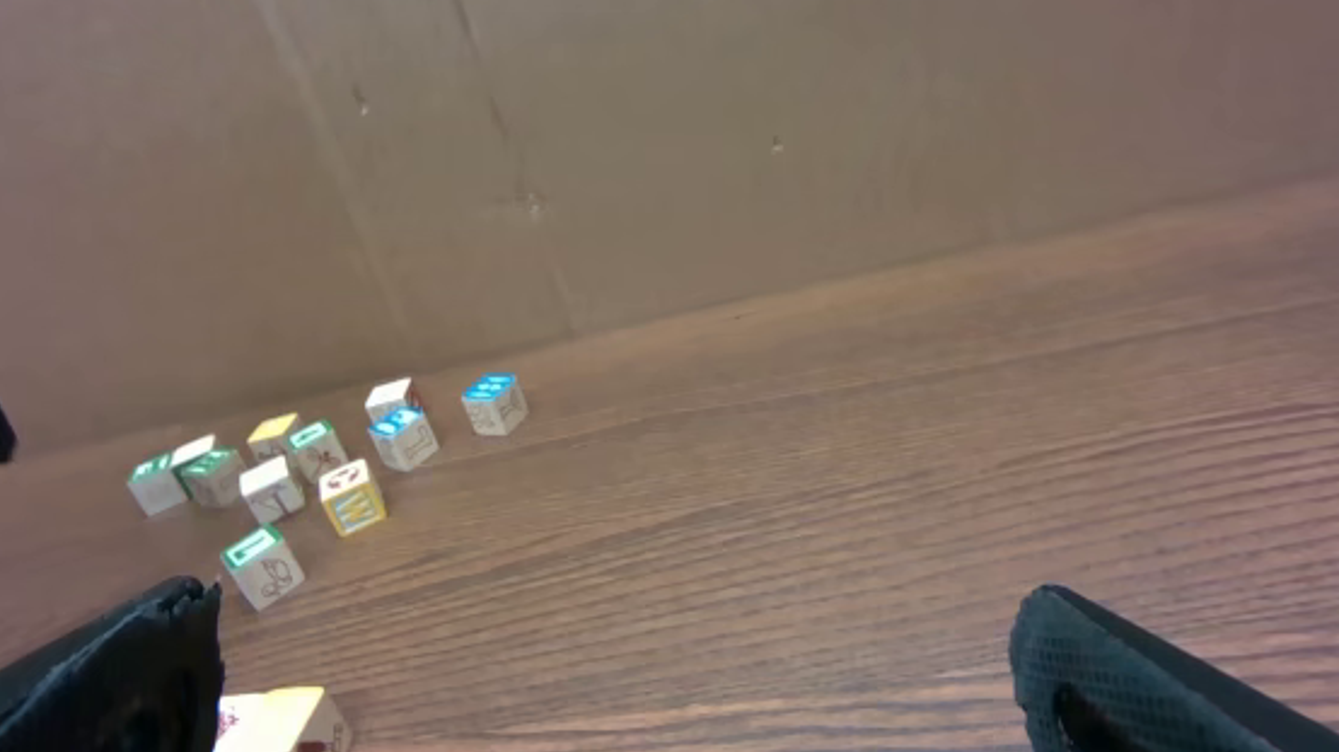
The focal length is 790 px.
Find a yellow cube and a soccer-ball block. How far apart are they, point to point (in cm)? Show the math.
Yellow cube: pixel (346, 487), depth: about 47.4 cm
Soccer-ball block: pixel (262, 564), depth: about 43.3 cm
Offset across the image: about 4.8 cm
Depth offset = 47.4 - 43.3 = 4.1 cm
Total distance = sqrt(offset across the image^2 + depth offset^2) = sqrt(4.8^2 + 4.1^2) = 6.3 cm
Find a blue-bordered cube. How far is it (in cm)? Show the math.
Pixel: (400, 434)
Edge pixels: (391, 411), (417, 463)
Span in pixels = sqrt((417 - 391)^2 + (463 - 411)^2) = 58 px
Actual span: about 4.0 cm
Distance = focal length * actual span / span in pixels = 790 * 4.0 / 58 = 54.5 cm
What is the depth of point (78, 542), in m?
0.576
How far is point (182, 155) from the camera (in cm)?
62.9
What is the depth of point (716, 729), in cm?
29.1
